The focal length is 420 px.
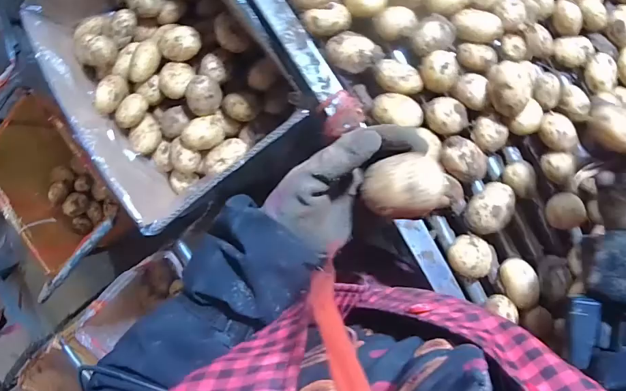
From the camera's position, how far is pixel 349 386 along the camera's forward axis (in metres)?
0.124

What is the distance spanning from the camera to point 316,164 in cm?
30.9

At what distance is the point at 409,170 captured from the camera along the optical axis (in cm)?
30.5

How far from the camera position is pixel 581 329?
0.312 meters

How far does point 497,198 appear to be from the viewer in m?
0.429

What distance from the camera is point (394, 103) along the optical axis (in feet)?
1.446

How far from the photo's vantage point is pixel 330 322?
6.22 inches

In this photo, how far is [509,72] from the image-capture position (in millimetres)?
394
